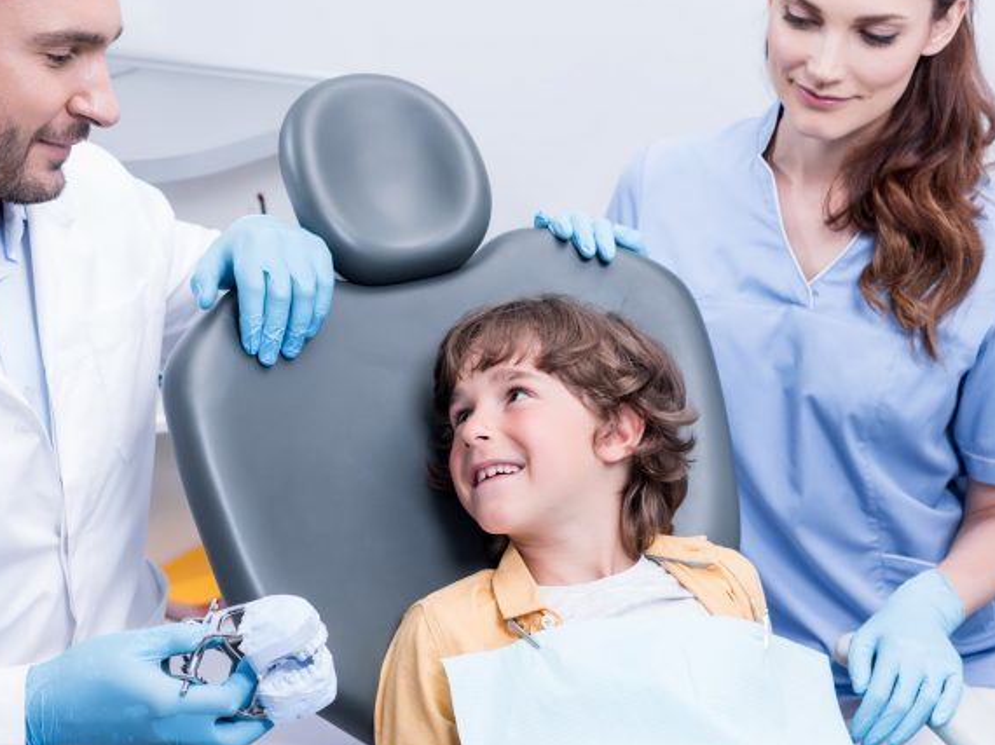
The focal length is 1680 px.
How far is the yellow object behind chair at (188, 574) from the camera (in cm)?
226.6
